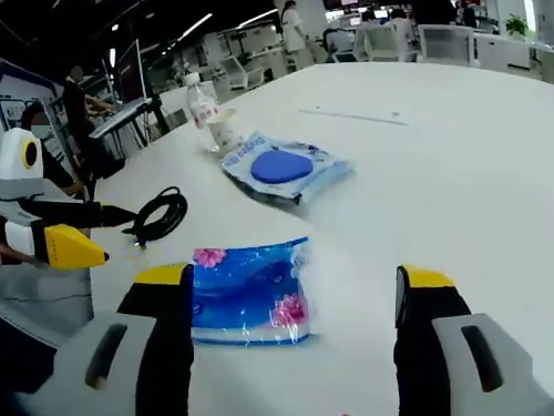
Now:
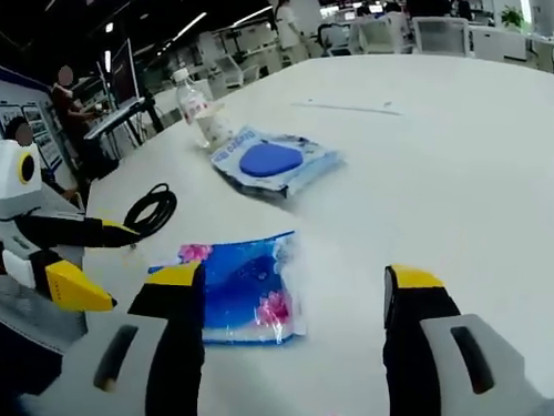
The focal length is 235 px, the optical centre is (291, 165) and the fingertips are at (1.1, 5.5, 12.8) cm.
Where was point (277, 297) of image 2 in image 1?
[292, 300]
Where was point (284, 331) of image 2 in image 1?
[299, 331]
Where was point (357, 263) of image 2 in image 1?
[367, 270]
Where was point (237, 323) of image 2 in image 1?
[253, 323]
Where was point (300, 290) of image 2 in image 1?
[314, 294]
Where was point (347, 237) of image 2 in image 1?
[358, 245]
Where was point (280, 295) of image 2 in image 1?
[295, 298]
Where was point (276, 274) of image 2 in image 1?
[293, 278]
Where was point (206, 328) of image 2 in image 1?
[220, 328]
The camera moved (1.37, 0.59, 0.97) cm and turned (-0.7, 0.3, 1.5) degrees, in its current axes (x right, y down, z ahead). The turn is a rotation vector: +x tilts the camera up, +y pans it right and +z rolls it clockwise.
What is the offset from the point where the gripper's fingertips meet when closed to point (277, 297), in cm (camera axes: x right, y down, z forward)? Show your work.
Match in image 1: (292, 300)
Lens distortion: too large to triangulate
Estimated depth: about 16.0 cm
Right of the camera: about -1.1 cm
Down from the camera: about 10.2 cm
From the fingertips = (right, down, depth) - fingertips = (-1.1, 10.2, 16.0) - (1.1, 5.5, 12.8) = (-2.2, 4.7, 3.2) cm
Would the fingertips close on that exact spot? no
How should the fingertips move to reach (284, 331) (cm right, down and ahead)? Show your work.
Match in image 1: (299, 331)
Lens distortion: too large to triangulate
Estimated depth: about 13.6 cm
Right of the camera: about -0.5 cm
Down from the camera: about 11.7 cm
From the fingertips = (right, down, depth) - fingertips = (-0.5, 11.7, 13.6) - (1.1, 5.5, 12.8) = (-1.6, 6.2, 0.8) cm
Would the fingertips close on that exact spot? no
